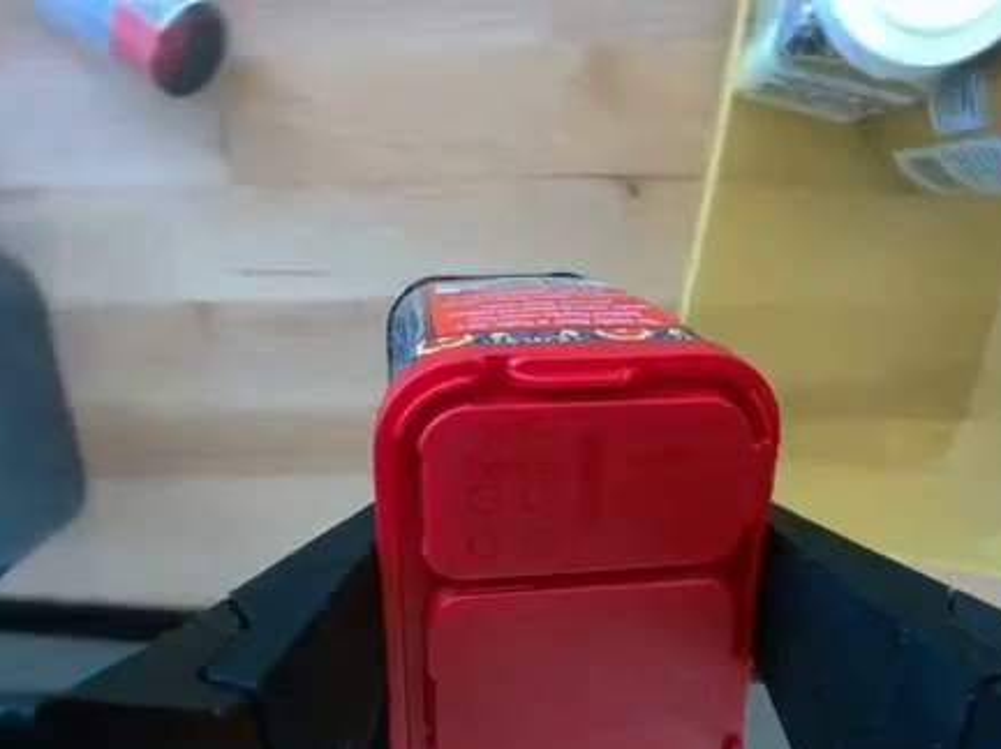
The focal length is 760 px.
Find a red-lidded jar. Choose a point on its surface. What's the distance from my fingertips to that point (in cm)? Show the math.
Where the fingertips would meet: pixel (583, 537), depth ≈ 10.9 cm
Red-lidded jar: pixel (572, 544), depth ≈ 8.5 cm
Forward = object depth − fingertip depth = 8.5 − 10.9 = -2.4 cm
Right of the fingertips ≈ -0.4 cm
Down from the fingertips ≈ -0.3 cm
Total distance = √(forward² + right² + down²) = √((-2.4)² + (-0.4)² + (-0.3)²) = 2.5 cm
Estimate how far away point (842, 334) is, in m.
0.273
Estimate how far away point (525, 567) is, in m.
0.085
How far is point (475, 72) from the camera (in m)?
0.269
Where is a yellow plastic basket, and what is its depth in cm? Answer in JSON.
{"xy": [944, 380], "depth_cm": 27.2}
